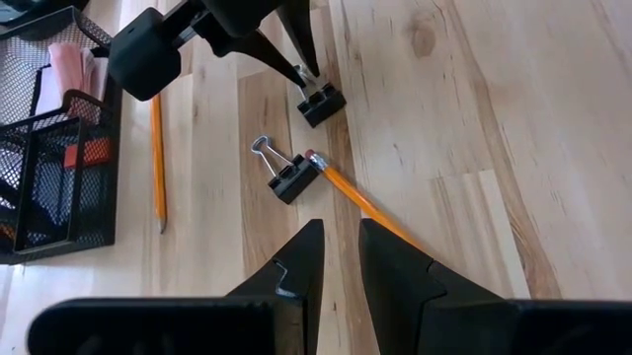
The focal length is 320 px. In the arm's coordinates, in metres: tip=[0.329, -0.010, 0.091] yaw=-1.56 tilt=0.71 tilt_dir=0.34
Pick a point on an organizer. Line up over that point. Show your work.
Organizer: at (60, 143)
Where the gripper would land: (378, 259)
Error right in the picture ~ -0.274 m
Error up in the picture ~ 0.106 m
Picture right, in the arm's axes = (cos(yaw), sin(yaw)) = (cos(-1.56), sin(-1.56)) = (0.011, -1.000)
Picture up, in the arm's axes = (-sin(yaw), cos(yaw)) = (1.000, 0.011)
Move = error right * picture right + error up * picture up = -0.274 * (0.011, -1.000) + 0.106 * (1.000, 0.011) = (0.103, 0.275) m
Target = tip + move = (0.329, -0.010) + (0.103, 0.275) = (0.432, 0.265) m
Length of the move = sqrt(0.103**2 + 0.275**2) = 0.294 m
Lined up before the move (within 0.02 m)? 0.294 >= 0.02, so no
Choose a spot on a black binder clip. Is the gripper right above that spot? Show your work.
Black binder clip: at (290, 181)
Where the gripper would land: (378, 259)
Error right in the picture ~ -0.057 m
Error up in the picture ~ 0.054 m
Picture right, in the arm's axes = (cos(yaw), sin(yaw)) = (cos(-1.56), sin(-1.56)) = (0.011, -1.000)
Picture up, in the arm's axes = (-sin(yaw), cos(yaw)) = (1.000, 0.011)
Move = error right * picture right + error up * picture up = -0.057 * (0.011, -1.000) + 0.054 * (1.000, 0.011) = (0.053, 0.058) m
Target = tip + move = (0.329, -0.010) + (0.053, 0.058) = (0.382, 0.048) m
Length of the move = sqrt(0.053**2 + 0.058**2) = 0.079 m
Lined up (within 0.02 m)? 0.079 >= 0.02, so no
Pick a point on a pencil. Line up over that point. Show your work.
Pencil: at (159, 215)
Where the gripper would land: (378, 259)
Error right in the picture ~ -0.171 m
Error up in the picture ~ 0.038 m
Picture right, in the arm's axes = (cos(yaw), sin(yaw)) = (cos(-1.56), sin(-1.56)) = (0.011, -1.000)
Picture up, in the arm's axes = (-sin(yaw), cos(yaw)) = (1.000, 0.011)
Move = error right * picture right + error up * picture up = -0.171 * (0.011, -1.000) + 0.038 * (1.000, 0.011) = (0.036, 0.171) m
Target = tip + move = (0.329, -0.010) + (0.036, 0.171) = (0.365, 0.161) m
Length of the move = sqrt(0.036**2 + 0.171**2) = 0.175 m
Lined up before the move (within 0.02 m)? 0.175 >= 0.02, so no
